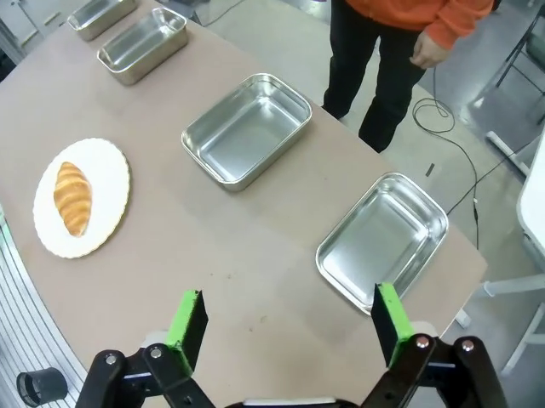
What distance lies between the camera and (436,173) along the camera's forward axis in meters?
1.433

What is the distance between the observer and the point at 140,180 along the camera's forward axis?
1.578 feet

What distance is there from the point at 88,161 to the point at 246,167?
29.7 centimetres

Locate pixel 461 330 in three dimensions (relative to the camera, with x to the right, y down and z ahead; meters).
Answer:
(0.895, 0.570, 1.189)

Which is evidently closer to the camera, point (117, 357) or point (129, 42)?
point (117, 357)

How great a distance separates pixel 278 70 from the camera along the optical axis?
5.490 feet

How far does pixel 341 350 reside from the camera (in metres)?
0.397

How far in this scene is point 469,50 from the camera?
1.715m

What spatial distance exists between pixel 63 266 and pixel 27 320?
0.314m

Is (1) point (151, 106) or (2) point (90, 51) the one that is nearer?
(1) point (151, 106)

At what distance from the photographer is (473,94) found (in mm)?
1588

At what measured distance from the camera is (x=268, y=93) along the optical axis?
0.498 metres

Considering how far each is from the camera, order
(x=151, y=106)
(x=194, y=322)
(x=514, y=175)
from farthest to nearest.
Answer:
(x=514, y=175)
(x=151, y=106)
(x=194, y=322)

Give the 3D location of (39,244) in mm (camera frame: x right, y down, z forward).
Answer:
(-436, 63, 453)

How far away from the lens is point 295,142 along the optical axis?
480 mm

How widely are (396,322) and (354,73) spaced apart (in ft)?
3.902

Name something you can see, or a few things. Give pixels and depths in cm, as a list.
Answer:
- croissant (72, 197): 43.4 cm

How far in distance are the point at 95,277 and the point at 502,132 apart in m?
2.125
